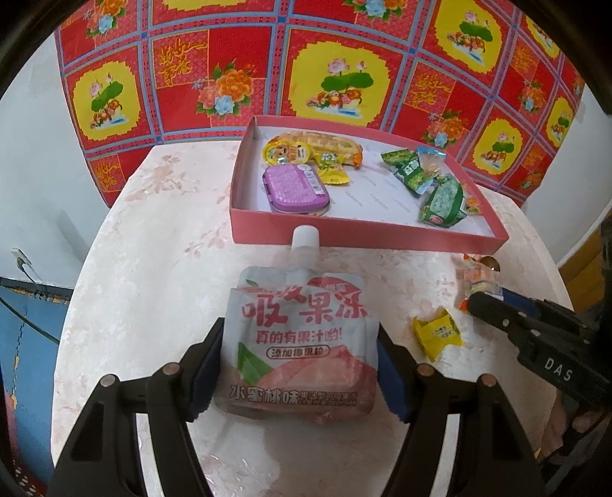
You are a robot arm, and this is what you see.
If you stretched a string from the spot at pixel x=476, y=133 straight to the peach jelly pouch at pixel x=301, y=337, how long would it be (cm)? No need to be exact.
The peach jelly pouch at pixel x=301, y=337 lies at a distance from the spot at pixel x=476, y=133 of about 38 centimeters.
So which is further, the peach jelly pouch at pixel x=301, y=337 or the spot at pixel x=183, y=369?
As for the peach jelly pouch at pixel x=301, y=337 and the spot at pixel x=183, y=369, the farther away is the peach jelly pouch at pixel x=301, y=337.
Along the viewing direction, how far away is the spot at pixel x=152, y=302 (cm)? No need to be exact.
Measured from the camera, the spot at pixel x=152, y=302 is 13 centimeters away.
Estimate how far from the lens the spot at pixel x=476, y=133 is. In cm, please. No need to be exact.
The z-distance from the camera to the spot at pixel x=476, y=133 is 24 centimeters.
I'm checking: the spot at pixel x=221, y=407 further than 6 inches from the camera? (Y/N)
N.
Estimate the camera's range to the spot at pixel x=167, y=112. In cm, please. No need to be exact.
The spot at pixel x=167, y=112 lies at roughly 21 centimeters from the camera.
